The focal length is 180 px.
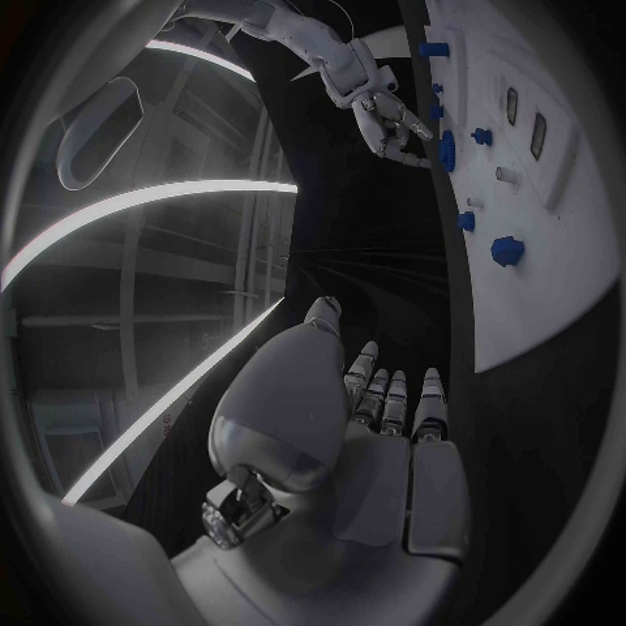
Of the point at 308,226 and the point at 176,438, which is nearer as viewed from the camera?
the point at 176,438

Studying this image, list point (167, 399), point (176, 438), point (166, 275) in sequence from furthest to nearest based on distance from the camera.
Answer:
point (166, 275) → point (167, 399) → point (176, 438)

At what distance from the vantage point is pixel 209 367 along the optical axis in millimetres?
1317

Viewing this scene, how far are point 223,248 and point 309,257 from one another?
4.252 feet

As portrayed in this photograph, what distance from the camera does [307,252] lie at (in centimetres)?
143.9

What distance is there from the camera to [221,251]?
2007mm

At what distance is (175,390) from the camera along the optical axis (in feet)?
3.559

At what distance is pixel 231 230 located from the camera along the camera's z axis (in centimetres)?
208.3

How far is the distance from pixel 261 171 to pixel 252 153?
0.885ft

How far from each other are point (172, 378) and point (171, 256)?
3.678 feet

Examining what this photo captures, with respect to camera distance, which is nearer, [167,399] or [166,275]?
[167,399]

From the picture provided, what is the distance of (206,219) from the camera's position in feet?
5.879

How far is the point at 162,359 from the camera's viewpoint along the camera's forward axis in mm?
1544

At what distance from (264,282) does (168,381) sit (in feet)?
5.260

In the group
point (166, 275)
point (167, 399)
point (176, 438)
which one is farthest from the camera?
point (166, 275)

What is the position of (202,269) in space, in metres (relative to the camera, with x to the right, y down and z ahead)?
(-1.268, -0.402, 1.752)

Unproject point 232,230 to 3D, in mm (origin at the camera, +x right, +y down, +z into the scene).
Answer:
(-1084, -878, 2097)

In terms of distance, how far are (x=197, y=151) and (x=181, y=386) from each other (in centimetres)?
202.3

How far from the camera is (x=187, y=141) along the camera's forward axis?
4.377ft

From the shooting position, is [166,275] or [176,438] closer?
[176,438]

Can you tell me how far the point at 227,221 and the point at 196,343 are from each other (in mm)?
1289

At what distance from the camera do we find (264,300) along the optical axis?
93.85 inches

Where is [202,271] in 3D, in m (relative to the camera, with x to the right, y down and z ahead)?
(-1.271, -0.379, 1.758)
